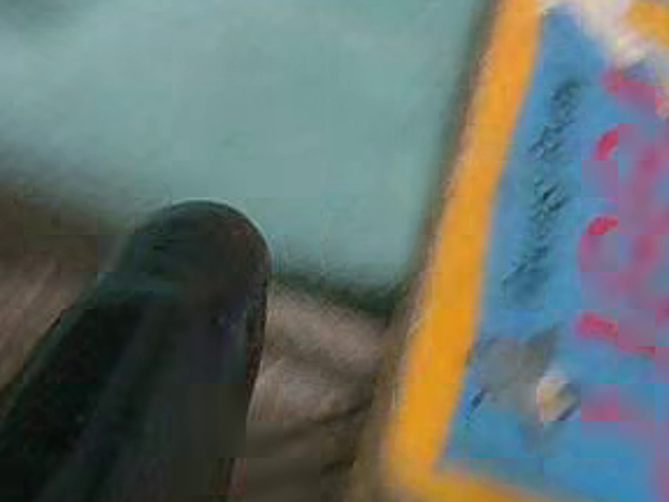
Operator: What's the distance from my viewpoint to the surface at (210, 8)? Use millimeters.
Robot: Roughly 189 millimeters
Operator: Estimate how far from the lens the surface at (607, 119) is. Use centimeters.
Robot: Roughly 21.1 centimeters
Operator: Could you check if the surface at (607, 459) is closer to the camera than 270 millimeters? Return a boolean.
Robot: True
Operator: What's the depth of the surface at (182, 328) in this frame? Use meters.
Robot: Roughly 0.078 meters
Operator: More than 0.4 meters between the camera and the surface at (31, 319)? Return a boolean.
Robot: False
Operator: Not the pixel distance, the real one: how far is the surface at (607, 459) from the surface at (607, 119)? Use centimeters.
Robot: Roughly 8.4 centimeters
